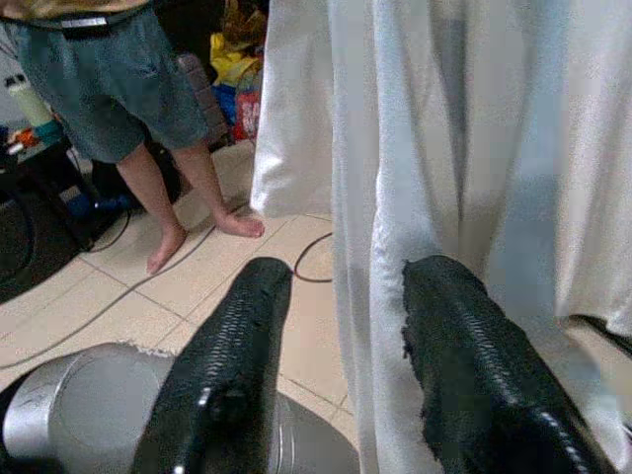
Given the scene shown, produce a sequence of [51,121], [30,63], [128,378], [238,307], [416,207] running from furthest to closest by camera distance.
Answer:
[51,121], [30,63], [128,378], [416,207], [238,307]

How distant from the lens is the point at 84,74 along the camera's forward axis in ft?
3.096

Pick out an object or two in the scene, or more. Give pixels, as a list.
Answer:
- hanging cloth (475, 178)

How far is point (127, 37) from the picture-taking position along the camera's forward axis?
0.929 metres

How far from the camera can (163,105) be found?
3.446 feet

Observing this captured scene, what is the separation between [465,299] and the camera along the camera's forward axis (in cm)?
7.3

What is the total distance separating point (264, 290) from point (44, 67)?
111.3 centimetres

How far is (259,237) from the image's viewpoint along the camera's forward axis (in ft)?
4.388

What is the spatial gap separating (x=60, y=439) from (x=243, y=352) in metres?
0.237

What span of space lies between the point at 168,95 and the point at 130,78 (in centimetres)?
10.7

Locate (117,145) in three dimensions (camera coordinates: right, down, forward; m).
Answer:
(-0.549, -0.238, 1.080)

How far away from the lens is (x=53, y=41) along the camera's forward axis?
90.2cm

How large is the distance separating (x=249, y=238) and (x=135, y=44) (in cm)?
66.0

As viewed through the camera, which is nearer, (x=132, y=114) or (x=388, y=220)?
(x=388, y=220)

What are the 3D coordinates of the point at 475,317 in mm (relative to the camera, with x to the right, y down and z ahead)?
(28, 15, 69)

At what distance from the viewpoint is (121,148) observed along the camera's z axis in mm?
1090

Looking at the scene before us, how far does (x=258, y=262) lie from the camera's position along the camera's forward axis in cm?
9.5

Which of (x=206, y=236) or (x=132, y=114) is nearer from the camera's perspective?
(x=132, y=114)
